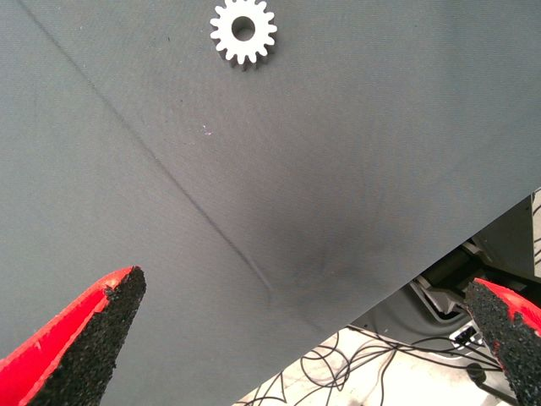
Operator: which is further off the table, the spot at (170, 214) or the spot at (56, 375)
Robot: It's the spot at (56, 375).
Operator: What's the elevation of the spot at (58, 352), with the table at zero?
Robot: Its height is 18.7 cm.
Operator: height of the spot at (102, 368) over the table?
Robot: It's 17.7 cm up.
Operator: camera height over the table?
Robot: It's 24.6 cm up.
